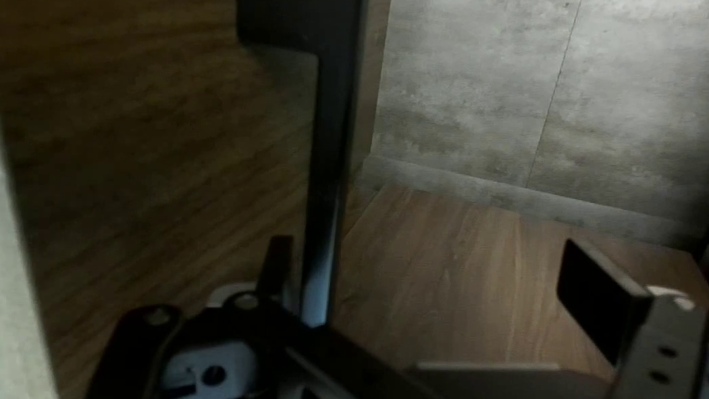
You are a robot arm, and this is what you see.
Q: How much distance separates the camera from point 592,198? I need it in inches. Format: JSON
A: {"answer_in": 33.5}
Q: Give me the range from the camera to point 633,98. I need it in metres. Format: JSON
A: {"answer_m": 0.776}
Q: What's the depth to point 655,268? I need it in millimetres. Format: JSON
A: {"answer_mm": 682}
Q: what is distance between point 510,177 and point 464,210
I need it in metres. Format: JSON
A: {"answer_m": 0.155}
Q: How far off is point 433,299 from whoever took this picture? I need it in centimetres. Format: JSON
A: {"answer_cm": 55.8}
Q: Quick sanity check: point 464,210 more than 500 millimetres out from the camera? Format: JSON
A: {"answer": true}
